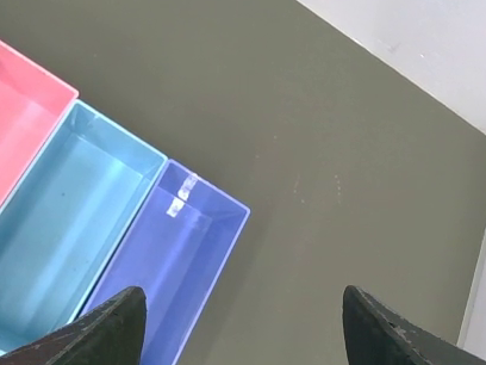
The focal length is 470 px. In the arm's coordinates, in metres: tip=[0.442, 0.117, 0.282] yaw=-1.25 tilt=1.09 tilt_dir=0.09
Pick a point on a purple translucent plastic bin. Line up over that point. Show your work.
Purple translucent plastic bin: at (176, 246)
Going straight down, the gripper lands at: (118, 303)
Error right in the picture ≈ 0.047 m
Error up in the picture ≈ 0.050 m
Picture right, in the arm's axes = (cos(yaw), sin(yaw)) = (cos(-1.25), sin(-1.25)) = (0.315, -0.949)
Picture up, in the arm's axes = (-sin(yaw), cos(yaw)) = (0.949, 0.315)
Move = error right × picture right + error up × picture up = 0.047 × (0.315, -0.949) + 0.050 × (0.949, 0.315) = (0.062, -0.029) m
Goal = tip + move = (0.442, 0.117) + (0.062, -0.029) = (0.504, 0.088) m
Length of the move = √(0.062² + (-0.029)²) = 0.068 m
Lined up already (within 0.02 m)? 0.068 ≥ 0.02, so no
